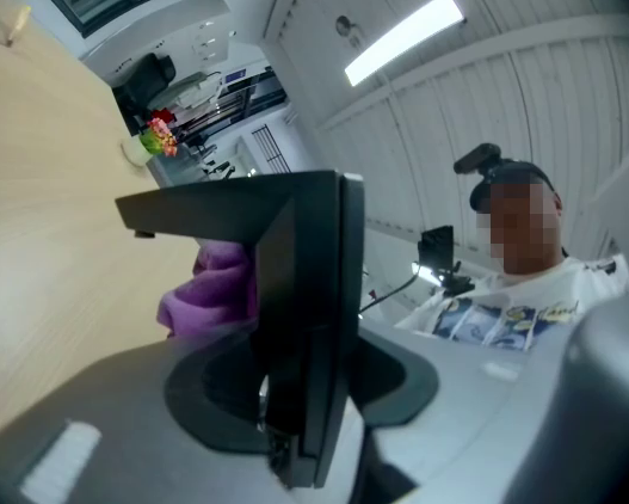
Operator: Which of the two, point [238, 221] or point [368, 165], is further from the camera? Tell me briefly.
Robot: Point [368, 165], by depth.
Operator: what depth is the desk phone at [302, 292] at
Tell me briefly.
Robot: I'd say 0.07 m.
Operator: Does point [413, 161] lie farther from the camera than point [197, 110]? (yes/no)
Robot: no
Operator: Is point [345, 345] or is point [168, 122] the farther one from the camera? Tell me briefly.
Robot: That would be point [168, 122].
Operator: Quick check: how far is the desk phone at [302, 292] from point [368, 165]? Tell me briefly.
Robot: It's about 2.68 m.
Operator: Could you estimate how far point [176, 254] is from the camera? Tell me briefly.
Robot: Somewhere near 0.50 m.
